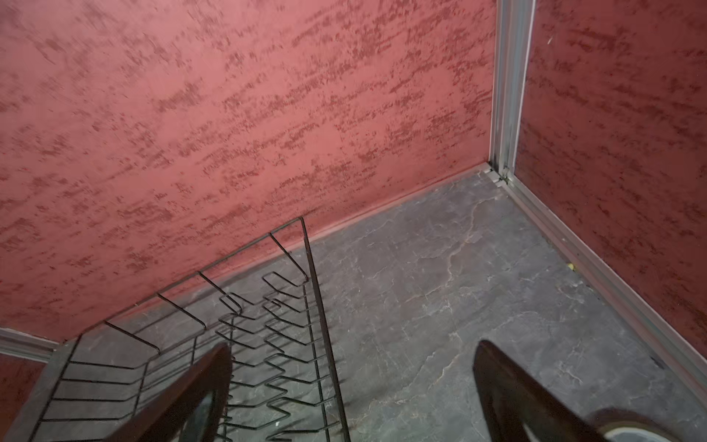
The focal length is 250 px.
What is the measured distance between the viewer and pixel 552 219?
1.390 ft

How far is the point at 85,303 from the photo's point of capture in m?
0.586

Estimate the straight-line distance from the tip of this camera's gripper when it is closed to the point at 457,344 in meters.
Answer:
0.295

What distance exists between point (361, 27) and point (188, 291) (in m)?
0.634

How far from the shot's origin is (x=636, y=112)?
253 millimetres

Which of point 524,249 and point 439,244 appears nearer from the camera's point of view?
point 524,249

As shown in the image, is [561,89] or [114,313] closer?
[561,89]

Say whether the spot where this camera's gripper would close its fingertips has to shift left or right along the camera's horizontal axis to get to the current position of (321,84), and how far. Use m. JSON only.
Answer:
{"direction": "left", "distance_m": 0.039}

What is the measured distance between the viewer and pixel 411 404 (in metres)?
0.307

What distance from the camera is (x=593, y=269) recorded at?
0.357m

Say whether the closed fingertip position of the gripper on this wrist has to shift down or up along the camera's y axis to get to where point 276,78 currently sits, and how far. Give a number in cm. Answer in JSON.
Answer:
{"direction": "up", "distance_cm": 22.7}

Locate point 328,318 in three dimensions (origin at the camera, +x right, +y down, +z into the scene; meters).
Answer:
(-0.034, 0.163, 0.417)

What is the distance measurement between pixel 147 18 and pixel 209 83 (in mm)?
79

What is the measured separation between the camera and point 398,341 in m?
0.355

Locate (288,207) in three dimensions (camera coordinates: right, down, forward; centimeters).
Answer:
(-12.3, -1.4, 50.0)

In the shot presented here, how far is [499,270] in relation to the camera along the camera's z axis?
0.363m

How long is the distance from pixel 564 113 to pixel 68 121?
2.186 feet

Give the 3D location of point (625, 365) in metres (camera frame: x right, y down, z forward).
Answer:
(0.292, 0.149, 0.261)

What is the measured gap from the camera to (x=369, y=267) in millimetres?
445

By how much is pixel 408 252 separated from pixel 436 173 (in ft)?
0.595

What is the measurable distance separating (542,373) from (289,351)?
343mm

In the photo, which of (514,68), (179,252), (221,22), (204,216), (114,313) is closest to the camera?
(221,22)

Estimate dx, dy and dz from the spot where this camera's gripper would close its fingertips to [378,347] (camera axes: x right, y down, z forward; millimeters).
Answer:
(43, 130, 266)

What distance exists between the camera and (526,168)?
0.459 m

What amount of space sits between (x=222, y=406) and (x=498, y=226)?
1.402 feet

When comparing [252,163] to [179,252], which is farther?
[179,252]

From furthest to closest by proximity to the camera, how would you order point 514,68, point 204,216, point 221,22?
point 204,216 → point 514,68 → point 221,22
